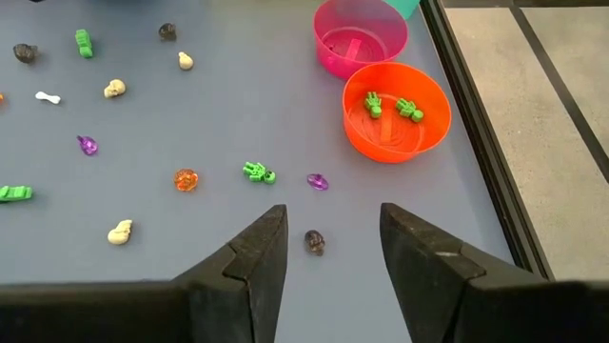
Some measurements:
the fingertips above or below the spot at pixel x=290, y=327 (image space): above
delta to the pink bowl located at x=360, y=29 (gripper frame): 6.7 cm right / 8.8 cm up / 37.3 cm forward
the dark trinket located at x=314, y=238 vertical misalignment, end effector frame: 11.1 cm down
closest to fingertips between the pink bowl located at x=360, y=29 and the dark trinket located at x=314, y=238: the dark trinket
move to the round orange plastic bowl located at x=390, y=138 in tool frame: 9.0 cm right / 3.8 cm down / 25.5 cm forward
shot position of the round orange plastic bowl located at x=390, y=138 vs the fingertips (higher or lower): higher
